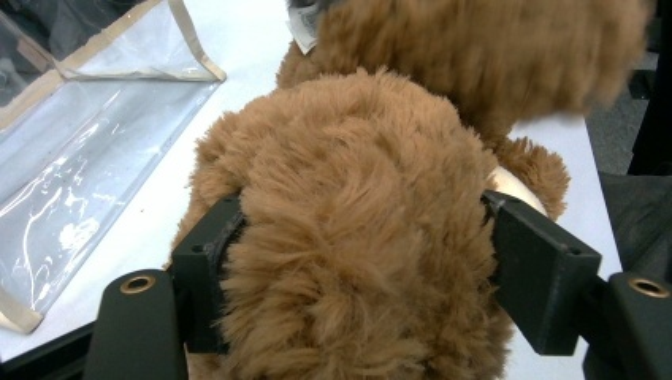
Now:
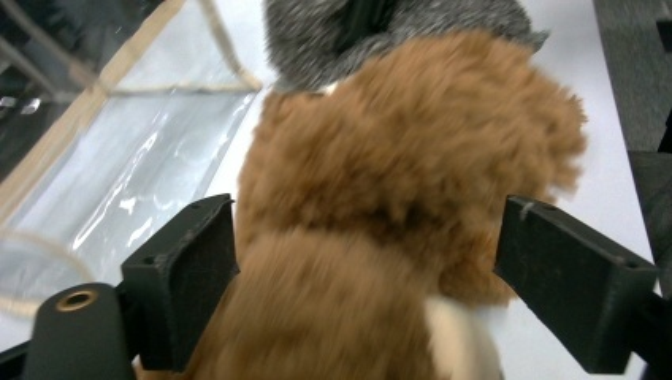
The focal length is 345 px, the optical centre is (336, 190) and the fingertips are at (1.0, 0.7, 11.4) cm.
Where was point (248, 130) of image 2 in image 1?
[205, 119]
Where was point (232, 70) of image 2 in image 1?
[196, 57]
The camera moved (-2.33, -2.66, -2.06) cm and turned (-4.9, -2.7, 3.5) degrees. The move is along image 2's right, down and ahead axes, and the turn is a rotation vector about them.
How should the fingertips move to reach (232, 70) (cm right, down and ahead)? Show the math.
In image 1: (196, 57)
Lens distortion: small
Without the rotation = (196, 57) rotated by (4.9, 2.7, -3.5) degrees = (201, 33)
Disparity in y = 33 - 70 = -37 px
Pixels from centre = 33 - 190 = -157 px
Depth = (focal length * move down - pixels from centre * move ahead) / disparity = (345 * (-2.66) - (-157) * (-2.06)) / (-37) = (-917.7 - 323.42) / (-37) = -1241.12 / (-37) = 33.5 cm
Right of the camera = (x - centre x) * depth / focal length = (232 - 336) * 33.5 / 345 = -10.1 cm
Down from the camera = (y - centre y) * depth / focal length = (70 - 190) * 33.5 / 345 = -11.7 cm
Offset = (right, down, depth) - fingertips = (-10.1, -11.7, 33.5) - (1.0, 0.7, 11.4) = (-11.1, -12.4, 22.1) cm
Between the fingers? no
